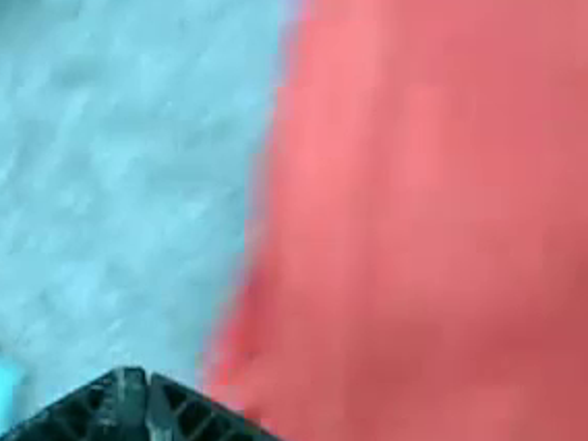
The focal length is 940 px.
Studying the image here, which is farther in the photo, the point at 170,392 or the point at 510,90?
the point at 510,90

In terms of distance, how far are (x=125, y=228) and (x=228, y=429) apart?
0.076m

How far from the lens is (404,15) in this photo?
0.189 meters

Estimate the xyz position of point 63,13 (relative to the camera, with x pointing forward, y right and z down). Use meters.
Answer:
(0.182, -0.045, -0.041)

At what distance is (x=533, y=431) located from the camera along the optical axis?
18.8 centimetres

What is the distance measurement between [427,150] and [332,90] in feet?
0.072

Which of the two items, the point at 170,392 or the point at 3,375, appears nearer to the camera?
the point at 170,392

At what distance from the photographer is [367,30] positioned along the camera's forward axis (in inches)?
7.41

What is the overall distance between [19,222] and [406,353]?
0.260ft

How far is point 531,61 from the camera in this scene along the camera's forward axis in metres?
0.193

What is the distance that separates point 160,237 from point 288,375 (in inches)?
1.44

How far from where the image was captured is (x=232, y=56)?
187 millimetres

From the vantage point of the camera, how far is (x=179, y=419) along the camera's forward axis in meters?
0.116

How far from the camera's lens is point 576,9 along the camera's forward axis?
195mm

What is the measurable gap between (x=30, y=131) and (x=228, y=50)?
0.042 metres

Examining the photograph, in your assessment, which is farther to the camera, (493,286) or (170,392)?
(493,286)

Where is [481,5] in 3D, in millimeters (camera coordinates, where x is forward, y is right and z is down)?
(192, 36, -42)

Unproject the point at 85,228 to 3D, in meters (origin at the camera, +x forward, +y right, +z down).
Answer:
(0.181, -0.041, 0.002)

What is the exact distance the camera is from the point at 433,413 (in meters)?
0.184

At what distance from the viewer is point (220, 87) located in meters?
0.186
